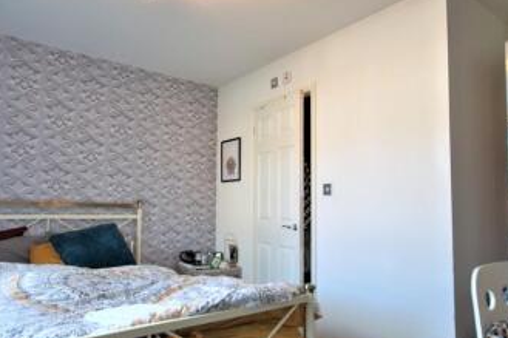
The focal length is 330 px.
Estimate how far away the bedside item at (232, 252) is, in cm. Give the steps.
Edge pixels: (230, 234), (233, 265)
Physical size: about 29.7 cm
Size in the image = sqrt((233 - 230)^2 + (265 - 234)^2) = 31 px
Depth = focal length * physical size / size in the image = 330 * 29.7 / 31 = 316.2 cm
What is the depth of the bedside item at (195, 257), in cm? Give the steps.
Edge pixels: (178, 255), (207, 259)
Physical size: about 27.4 cm
Size in the image = sqrt((207 - 178)^2 + (259 - 255)^2) = 29 px
Depth = focal length * physical size / size in the image = 330 * 27.4 / 29 = 311.8 cm
